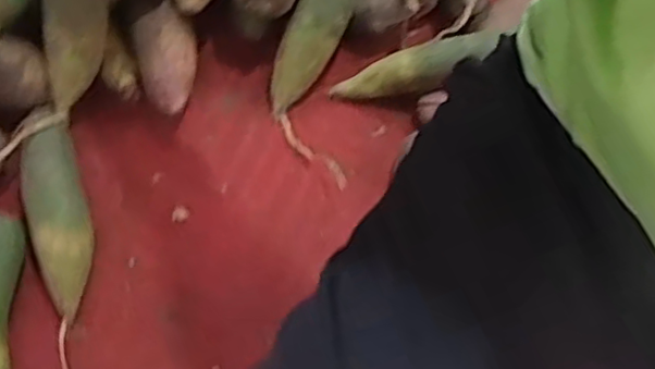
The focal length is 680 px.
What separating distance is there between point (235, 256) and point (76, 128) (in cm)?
22.2

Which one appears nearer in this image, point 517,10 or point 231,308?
point 231,308

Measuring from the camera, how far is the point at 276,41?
0.767m

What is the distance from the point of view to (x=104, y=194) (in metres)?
0.695

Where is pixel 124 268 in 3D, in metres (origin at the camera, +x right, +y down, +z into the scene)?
(-0.202, 0.084, 0.668)

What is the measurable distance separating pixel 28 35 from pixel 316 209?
347 millimetres

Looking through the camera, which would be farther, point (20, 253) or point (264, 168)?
point (264, 168)

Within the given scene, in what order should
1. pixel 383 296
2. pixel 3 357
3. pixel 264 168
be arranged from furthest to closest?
pixel 264 168
pixel 3 357
pixel 383 296

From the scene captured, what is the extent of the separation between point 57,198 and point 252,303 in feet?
0.711

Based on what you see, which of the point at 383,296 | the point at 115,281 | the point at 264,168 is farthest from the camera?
the point at 264,168

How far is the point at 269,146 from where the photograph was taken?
0.756 m

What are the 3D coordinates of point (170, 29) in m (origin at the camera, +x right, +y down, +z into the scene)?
(-0.164, -0.162, 0.694)

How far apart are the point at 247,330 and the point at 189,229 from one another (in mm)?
117

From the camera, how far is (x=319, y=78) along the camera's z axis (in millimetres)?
766

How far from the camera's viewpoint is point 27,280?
613 millimetres

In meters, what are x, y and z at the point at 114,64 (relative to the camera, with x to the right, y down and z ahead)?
(-0.224, -0.126, 0.692)

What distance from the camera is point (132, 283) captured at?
2.180 ft

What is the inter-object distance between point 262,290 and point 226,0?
1.035 feet

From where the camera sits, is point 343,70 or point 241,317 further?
point 343,70

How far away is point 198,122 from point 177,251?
0.485 ft

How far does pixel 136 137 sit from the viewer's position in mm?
723

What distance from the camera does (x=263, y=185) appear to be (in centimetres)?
73.4

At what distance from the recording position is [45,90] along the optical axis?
668 mm
